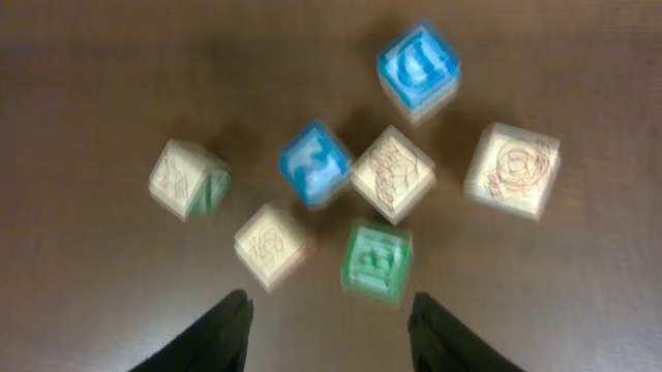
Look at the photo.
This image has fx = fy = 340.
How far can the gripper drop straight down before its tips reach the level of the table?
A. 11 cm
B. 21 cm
A.
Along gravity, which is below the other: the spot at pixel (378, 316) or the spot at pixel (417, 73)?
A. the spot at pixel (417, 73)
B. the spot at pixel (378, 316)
B.
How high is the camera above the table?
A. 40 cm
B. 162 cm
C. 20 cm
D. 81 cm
C.
